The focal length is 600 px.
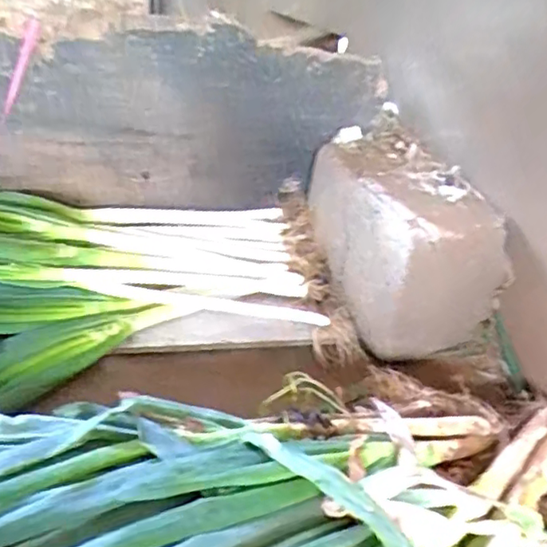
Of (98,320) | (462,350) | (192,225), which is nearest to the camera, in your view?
(98,320)

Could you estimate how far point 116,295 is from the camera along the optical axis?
895 mm

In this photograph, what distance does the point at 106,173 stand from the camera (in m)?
1.044

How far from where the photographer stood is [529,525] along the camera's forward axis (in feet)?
2.067

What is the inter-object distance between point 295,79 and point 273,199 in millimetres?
224

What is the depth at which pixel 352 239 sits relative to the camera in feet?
3.308

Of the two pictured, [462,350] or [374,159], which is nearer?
[462,350]

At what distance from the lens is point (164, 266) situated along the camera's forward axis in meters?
0.946

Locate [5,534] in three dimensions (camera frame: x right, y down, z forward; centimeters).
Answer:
(-22.2, 21.6, 50.2)

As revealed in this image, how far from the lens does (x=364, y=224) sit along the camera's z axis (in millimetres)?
946

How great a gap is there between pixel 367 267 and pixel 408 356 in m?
0.155

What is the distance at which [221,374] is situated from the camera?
34.13 inches

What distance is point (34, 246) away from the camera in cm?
84.8

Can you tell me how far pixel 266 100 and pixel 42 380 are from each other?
1.986 ft

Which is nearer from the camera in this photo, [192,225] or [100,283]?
[100,283]

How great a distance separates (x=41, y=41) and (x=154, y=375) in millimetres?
570

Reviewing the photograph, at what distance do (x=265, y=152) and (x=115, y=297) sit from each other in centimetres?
39.5

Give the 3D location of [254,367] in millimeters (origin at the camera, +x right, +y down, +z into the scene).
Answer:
(-27, 138, 881)

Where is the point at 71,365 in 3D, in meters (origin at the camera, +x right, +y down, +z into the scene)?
(-0.267, 0.122, 0.798)

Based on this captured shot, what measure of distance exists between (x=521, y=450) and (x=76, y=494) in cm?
50.4

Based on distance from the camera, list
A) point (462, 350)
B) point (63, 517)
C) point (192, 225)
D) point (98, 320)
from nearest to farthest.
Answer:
point (63, 517), point (98, 320), point (462, 350), point (192, 225)

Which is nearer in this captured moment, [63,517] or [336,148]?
[63,517]

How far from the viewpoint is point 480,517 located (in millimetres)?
630
